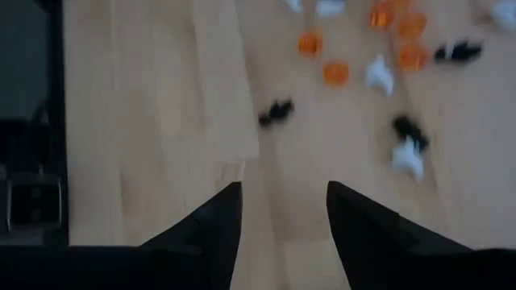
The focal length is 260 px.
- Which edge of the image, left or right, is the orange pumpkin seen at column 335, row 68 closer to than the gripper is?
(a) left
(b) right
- b
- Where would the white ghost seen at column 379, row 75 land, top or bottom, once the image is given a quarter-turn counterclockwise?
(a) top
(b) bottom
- a
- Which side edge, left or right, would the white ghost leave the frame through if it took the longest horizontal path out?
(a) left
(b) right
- a
